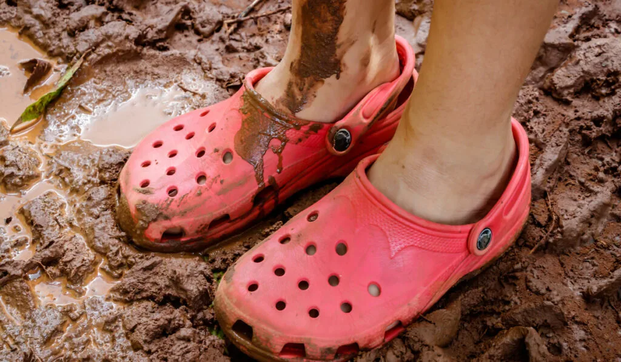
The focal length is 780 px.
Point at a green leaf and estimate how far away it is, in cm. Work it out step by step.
Location: (45, 99)
Edges: (13, 131), (87, 52)
Size in the image = √((87 - 13)² + (131 - 52)²) = 108 px
Real size ≈ 8.8 cm
Distance from the camera = focal length × real size / size in the image = 780 × 8.8 / 108 = 63.6 cm
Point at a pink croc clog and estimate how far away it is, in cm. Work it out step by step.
Location: (244, 160)
Edges: (117, 215), (410, 91)
Size in the image = √((410 - 117)² + (215 - 91)²) = 318 px
Real size ≈ 21.9 cm
Distance from the camera = focal length × real size / size in the image = 780 × 21.9 / 318 = 53.7 cm
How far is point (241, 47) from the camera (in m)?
0.703
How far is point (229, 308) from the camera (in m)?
0.481
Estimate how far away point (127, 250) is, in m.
0.550
